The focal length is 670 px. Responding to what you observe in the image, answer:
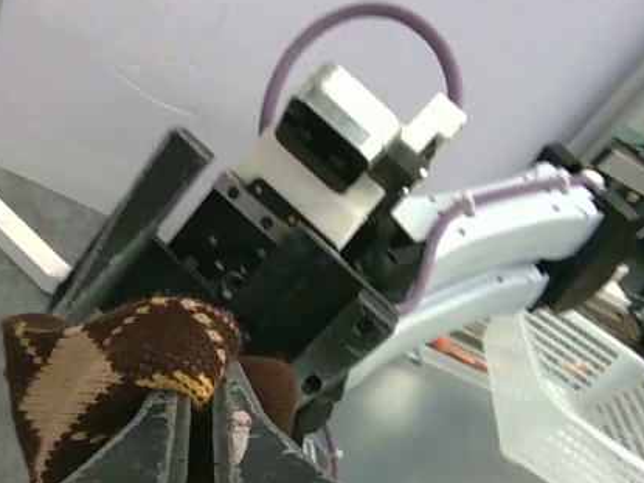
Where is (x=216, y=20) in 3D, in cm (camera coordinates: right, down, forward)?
(-11.0, -22.4, 69.2)

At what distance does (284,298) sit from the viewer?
0.297 metres

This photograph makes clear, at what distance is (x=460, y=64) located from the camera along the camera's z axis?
0.752 meters

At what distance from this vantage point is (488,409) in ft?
2.938

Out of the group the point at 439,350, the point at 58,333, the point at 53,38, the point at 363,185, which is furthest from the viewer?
the point at 439,350

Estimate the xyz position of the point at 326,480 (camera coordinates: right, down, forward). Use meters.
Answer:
(0.000, 0.029, 0.082)

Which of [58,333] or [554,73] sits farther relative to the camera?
[554,73]

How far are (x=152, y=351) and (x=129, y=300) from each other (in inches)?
7.61

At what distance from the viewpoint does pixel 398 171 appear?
281mm

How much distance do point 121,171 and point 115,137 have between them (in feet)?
0.136

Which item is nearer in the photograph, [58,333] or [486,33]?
[58,333]

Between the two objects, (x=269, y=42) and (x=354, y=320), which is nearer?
(x=354, y=320)

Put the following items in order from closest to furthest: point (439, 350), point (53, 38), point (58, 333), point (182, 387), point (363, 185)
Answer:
point (182, 387) < point (58, 333) < point (363, 185) < point (53, 38) < point (439, 350)

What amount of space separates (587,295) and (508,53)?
0.286 meters

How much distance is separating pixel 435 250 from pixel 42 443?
0.358 metres

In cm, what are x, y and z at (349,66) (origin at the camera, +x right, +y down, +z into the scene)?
(2.6, -18.4, 73.9)

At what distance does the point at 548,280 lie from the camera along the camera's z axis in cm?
57.5

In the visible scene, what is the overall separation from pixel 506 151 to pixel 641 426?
1.457ft

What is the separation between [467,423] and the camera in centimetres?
84.5

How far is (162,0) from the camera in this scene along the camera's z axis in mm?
673

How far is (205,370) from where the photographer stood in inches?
4.77

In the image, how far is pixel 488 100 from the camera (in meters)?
0.778

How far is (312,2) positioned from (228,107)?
13.8cm
